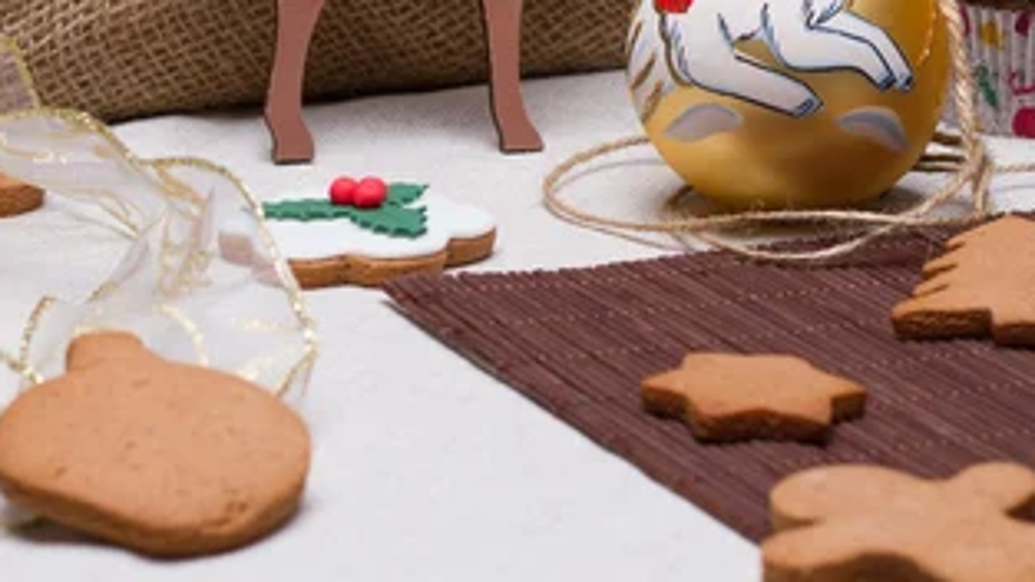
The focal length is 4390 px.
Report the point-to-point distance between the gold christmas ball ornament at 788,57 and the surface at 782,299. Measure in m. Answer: Approximately 0.057 metres
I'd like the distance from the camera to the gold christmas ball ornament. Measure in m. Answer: Approximately 1.023 metres
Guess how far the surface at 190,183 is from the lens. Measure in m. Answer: Approximately 1.024 metres
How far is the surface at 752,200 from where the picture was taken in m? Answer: Approximately 1.054 metres
